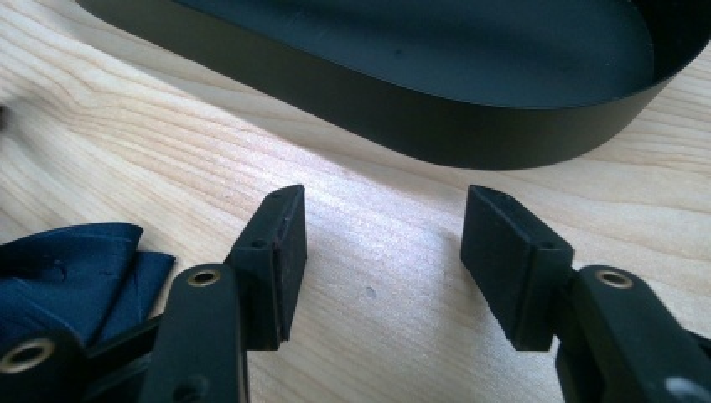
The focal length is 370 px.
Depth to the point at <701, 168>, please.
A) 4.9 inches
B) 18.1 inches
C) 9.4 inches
A
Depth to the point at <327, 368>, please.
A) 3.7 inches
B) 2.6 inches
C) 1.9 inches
A
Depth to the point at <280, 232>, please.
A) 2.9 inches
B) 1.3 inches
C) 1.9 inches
A
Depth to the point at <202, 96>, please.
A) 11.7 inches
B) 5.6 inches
B
